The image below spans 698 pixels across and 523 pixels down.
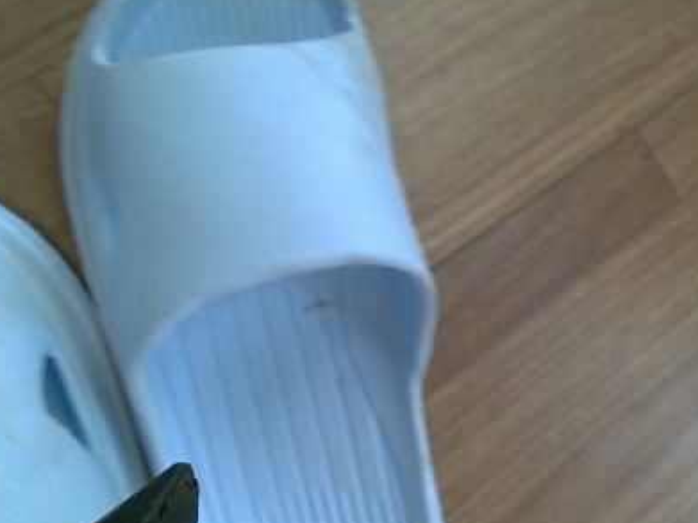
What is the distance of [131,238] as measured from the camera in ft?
0.645

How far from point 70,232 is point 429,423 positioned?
0.432 ft

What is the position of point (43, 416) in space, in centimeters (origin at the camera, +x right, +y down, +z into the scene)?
(-7.8, 4.0, 18.9)

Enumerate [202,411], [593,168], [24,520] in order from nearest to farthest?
[24,520] → [202,411] → [593,168]

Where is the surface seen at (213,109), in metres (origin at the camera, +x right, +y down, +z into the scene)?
(-0.035, -0.040, 0.198)

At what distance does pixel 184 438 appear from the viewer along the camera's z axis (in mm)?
214

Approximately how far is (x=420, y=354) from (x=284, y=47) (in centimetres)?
9.7

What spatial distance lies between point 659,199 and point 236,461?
0.623ft

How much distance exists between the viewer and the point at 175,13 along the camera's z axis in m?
0.232

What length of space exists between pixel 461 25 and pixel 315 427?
0.154 metres

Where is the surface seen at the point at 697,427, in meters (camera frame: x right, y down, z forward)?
(0.141, 0.067, 0.269)

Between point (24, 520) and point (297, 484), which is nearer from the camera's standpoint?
point (24, 520)

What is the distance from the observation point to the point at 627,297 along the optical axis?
268 millimetres

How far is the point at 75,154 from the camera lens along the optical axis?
21.9 centimetres

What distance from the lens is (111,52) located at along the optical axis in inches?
8.73

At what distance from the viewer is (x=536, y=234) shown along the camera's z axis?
0.862 feet

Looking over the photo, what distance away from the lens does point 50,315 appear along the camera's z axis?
0.686 ft

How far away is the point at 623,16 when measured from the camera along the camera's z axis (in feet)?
0.923

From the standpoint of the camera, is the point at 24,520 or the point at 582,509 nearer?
the point at 24,520

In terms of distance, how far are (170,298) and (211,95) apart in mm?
57

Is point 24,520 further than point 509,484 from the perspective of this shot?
No

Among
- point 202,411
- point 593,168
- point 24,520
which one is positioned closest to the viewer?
point 24,520

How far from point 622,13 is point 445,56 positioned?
80 mm
